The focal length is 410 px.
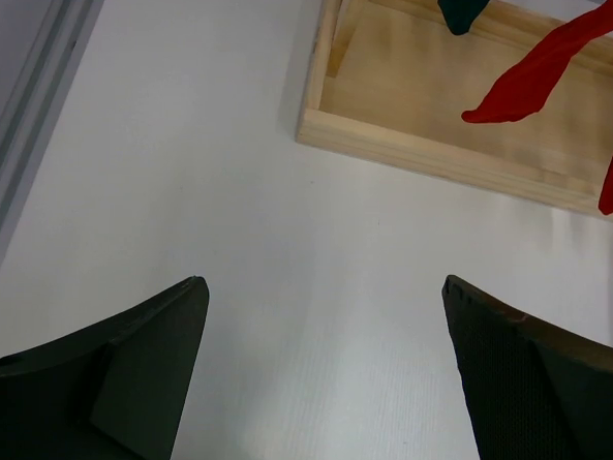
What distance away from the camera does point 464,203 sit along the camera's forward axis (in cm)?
47.3

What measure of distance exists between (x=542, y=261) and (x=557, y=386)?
1.516ft

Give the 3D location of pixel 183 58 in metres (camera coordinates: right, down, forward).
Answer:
(-0.138, -0.193, 0.458)

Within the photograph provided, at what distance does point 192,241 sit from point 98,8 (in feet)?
0.951

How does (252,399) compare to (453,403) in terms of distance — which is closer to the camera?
(252,399)

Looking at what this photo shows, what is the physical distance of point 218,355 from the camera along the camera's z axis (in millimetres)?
386

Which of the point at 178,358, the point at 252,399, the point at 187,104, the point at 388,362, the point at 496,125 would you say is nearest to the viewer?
the point at 178,358

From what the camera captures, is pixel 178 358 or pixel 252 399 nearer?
pixel 178 358

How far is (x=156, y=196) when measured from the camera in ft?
1.357

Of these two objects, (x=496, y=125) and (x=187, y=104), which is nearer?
(x=187, y=104)

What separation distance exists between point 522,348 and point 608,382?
0.027m

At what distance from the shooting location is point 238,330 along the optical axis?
39.4cm

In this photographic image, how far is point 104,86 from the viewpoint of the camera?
0.435m

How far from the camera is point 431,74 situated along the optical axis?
0.507 m

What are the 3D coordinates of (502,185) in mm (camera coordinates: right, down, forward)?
(230, -52, 464)

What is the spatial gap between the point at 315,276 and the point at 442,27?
1.236 feet

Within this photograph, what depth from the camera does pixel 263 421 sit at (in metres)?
0.377

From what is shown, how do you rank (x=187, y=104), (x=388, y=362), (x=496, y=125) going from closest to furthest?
1. (x=388, y=362)
2. (x=187, y=104)
3. (x=496, y=125)

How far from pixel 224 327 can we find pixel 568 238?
1.384 ft

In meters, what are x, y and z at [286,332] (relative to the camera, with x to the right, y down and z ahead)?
(-0.019, 0.102, 0.402)

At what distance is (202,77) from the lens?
45.6cm

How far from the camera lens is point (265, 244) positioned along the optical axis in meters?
0.420

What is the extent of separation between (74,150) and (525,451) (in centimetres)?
45.1
